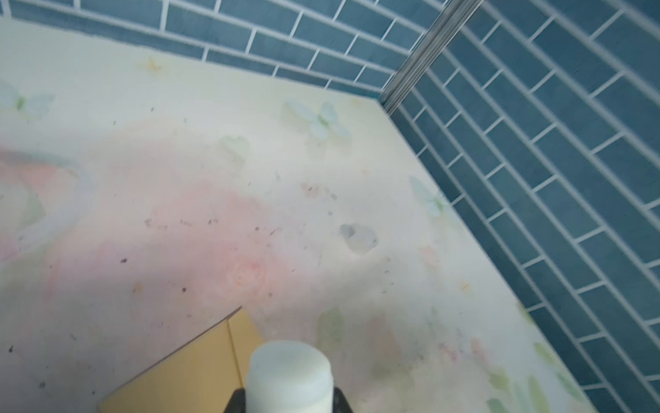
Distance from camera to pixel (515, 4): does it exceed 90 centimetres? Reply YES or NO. NO
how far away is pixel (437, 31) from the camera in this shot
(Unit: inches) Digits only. 24.6
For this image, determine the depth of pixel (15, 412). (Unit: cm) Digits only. 12.4
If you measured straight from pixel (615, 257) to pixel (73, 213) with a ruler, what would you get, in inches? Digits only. 26.2
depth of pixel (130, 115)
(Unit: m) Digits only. 0.281
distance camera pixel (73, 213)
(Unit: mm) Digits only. 197
